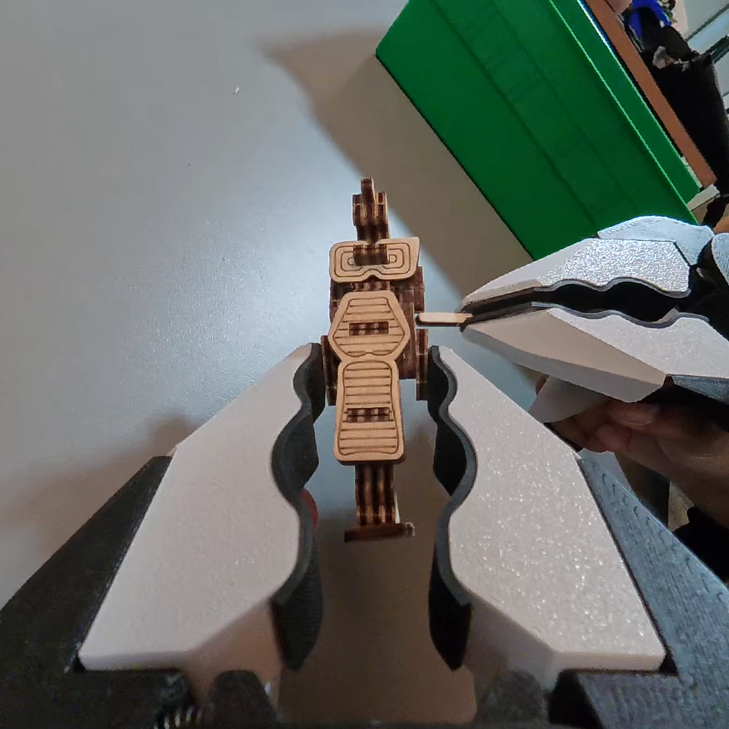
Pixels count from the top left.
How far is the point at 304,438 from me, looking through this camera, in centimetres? 10.2 centimetres.
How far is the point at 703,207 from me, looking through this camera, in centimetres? 222.2 centimetres.
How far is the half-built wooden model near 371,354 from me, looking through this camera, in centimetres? 12.4 centimetres.
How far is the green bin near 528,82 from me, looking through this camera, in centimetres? 35.1 centimetres.
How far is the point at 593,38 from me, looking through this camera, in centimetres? 48.8 centimetres.
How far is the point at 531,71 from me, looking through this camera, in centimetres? 34.7 centimetres.
